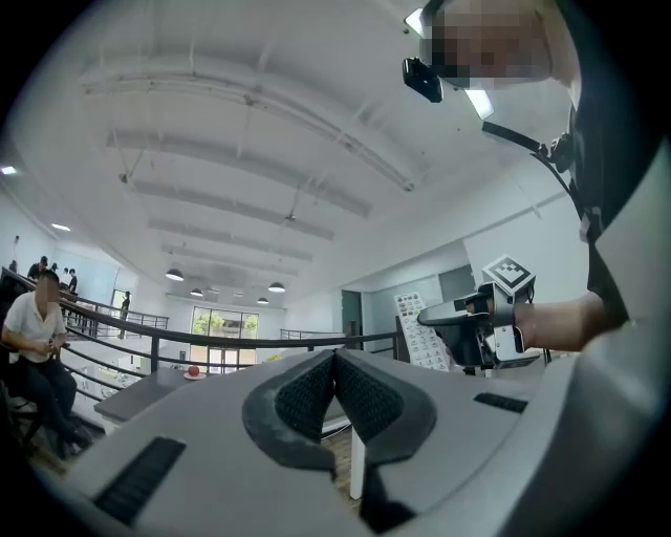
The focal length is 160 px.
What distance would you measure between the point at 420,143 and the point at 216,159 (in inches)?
137.50

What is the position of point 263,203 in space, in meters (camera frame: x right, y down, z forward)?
(-1.823, -1.689, 3.641)

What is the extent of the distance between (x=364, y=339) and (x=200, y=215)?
5156mm

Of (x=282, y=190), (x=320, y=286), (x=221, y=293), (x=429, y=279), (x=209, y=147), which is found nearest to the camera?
(x=209, y=147)

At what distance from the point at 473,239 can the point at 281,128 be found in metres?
3.358

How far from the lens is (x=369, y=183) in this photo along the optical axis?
2.989 m

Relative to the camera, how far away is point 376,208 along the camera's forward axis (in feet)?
11.786

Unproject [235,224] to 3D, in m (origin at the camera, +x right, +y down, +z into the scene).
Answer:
(-3.008, -1.375, 4.205)

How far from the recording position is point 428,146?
79.19 inches

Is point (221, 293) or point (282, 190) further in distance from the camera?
point (221, 293)

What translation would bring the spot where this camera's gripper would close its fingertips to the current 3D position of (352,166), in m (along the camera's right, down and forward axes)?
(0.300, -1.983, 2.505)

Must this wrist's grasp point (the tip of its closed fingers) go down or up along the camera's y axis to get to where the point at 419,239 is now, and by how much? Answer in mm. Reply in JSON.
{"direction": "up", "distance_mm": 607}

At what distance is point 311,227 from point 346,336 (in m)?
3.183

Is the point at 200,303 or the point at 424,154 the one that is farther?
the point at 200,303

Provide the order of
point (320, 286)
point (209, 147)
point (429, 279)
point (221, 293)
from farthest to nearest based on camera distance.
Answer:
point (221, 293) > point (320, 286) > point (429, 279) > point (209, 147)

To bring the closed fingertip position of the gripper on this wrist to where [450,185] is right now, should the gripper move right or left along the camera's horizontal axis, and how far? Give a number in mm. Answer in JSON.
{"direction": "right", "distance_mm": 1966}

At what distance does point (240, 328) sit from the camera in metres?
6.961

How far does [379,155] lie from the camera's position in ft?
7.142

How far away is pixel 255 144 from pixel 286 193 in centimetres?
132.2

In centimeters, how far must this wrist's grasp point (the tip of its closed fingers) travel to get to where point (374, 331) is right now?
620.1

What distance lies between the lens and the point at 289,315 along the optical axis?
770.3cm

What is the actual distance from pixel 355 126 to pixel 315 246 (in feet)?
13.583

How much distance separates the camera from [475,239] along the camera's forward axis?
1.878 m

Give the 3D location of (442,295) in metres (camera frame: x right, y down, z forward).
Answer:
(2.988, 0.684, 3.942)

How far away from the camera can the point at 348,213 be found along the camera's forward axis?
396.0 centimetres

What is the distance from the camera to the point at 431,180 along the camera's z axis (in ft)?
8.183
